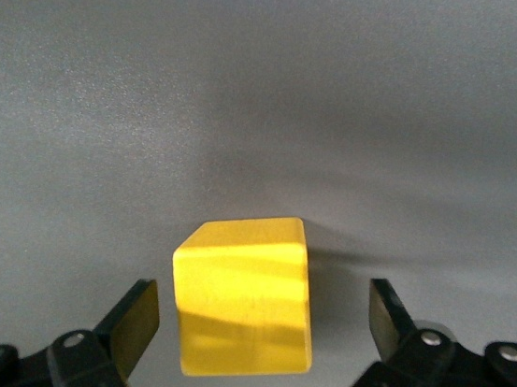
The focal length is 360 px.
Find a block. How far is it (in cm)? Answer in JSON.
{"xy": [241, 272], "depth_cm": 13.1}
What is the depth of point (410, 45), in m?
0.176
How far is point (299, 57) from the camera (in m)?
0.177
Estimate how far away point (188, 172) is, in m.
0.180
